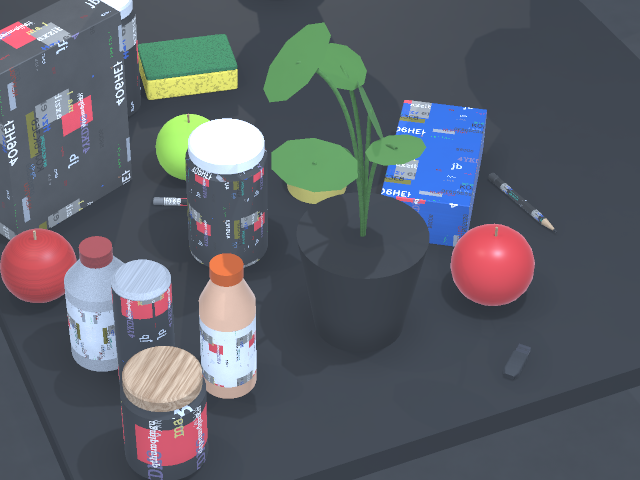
Query: Checking: how far is the jar at (164, 413) from my camera right now?
Result: In this image, the depth of the jar at (164, 413) is roughly 1.39 metres.
Query: between the bottle at (228, 329) and the pencil at (520, 201) which is further from camera
Result: When the bottle at (228, 329) and the pencil at (520, 201) are compared by camera distance, the farther is the pencil.
Query: Say the depth of the can at (141, 308).
Result: The can at (141, 308) has a depth from the camera of 1.43 metres.
Query: How far back from the spot at pixel (453, 156) is the spot at pixel (135, 1) along the optical axis?
Result: Taking the spot at pixel (453, 156) as the reference, the spot at pixel (135, 1) is farther away by 0.32 metres.
Query: Estimate depth: the spot at pixel (125, 360).
Result: The spot at pixel (125, 360) sits 1.48 metres from the camera.
Query: From where the camera is, is the spot at pixel (442, 198) the more distant one compared to the spot at pixel (428, 477)? Write 1 for yes and 0 for no.
Result: 0
Query: Give me the depth of the spot at pixel (316, 221).
Result: The camera sees the spot at pixel (316, 221) at a depth of 1.54 metres.
